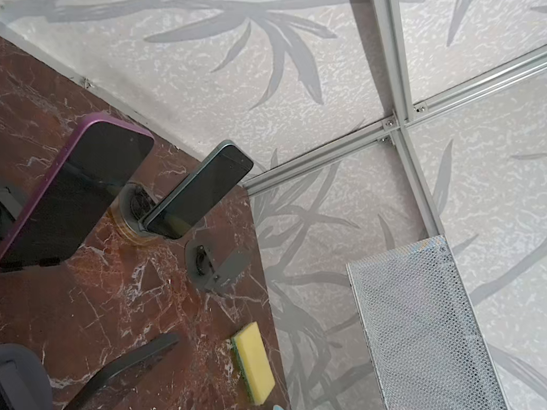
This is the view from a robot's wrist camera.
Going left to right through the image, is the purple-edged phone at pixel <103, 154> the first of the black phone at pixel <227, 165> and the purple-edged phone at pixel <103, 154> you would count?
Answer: yes
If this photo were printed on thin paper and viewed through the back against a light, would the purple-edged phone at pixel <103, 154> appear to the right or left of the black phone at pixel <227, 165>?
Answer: right
